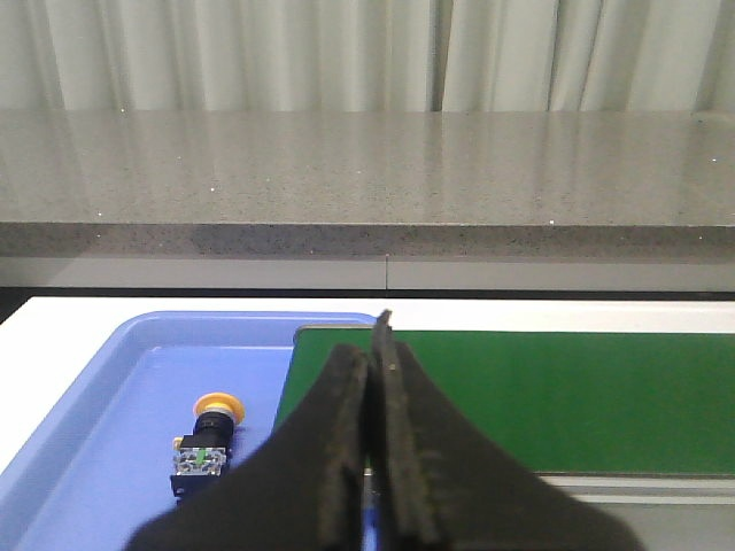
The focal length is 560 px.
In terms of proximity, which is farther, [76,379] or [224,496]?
[76,379]

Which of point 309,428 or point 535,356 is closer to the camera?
point 309,428

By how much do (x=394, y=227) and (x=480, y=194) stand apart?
144 mm

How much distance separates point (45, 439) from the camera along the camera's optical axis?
0.42m

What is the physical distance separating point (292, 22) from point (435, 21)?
0.27 m

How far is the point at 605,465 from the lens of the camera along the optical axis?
0.33m

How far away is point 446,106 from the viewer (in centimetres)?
111.7

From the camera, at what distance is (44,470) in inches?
16.07

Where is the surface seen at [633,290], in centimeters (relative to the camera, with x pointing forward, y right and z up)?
(63.9, 29.7, -4.3)

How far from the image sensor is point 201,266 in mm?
632

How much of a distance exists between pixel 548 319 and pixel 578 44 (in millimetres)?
679

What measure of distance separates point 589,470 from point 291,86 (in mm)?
945

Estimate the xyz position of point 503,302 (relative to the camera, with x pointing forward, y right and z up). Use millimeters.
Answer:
(636, 152, -56)

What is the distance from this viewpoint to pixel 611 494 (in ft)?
1.10

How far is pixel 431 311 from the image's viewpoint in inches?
24.28

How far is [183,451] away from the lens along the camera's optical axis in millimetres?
393

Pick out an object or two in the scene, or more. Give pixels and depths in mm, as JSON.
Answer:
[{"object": "blue tray", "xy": [80, 402], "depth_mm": 456}, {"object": "green belt", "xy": [551, 396], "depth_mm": 387}, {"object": "button", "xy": [204, 443], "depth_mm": 399}]

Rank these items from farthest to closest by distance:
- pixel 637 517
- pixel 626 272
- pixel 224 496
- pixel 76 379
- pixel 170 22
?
1. pixel 170 22
2. pixel 626 272
3. pixel 76 379
4. pixel 637 517
5. pixel 224 496
